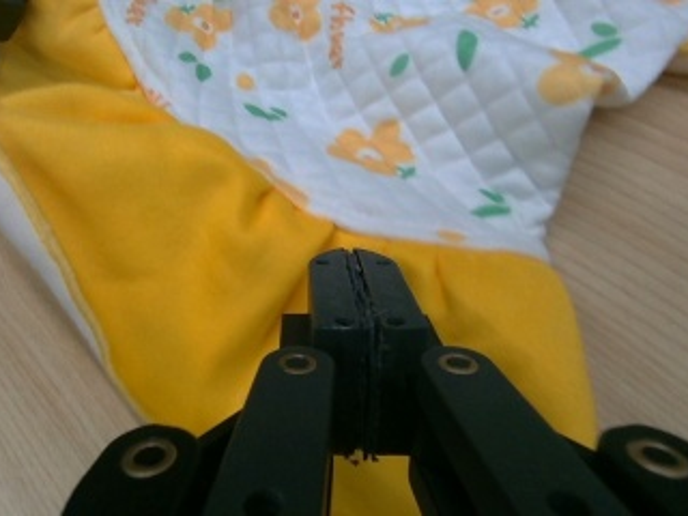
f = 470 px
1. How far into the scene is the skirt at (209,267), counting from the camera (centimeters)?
10.7
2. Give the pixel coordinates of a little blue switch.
no little blue switch in view
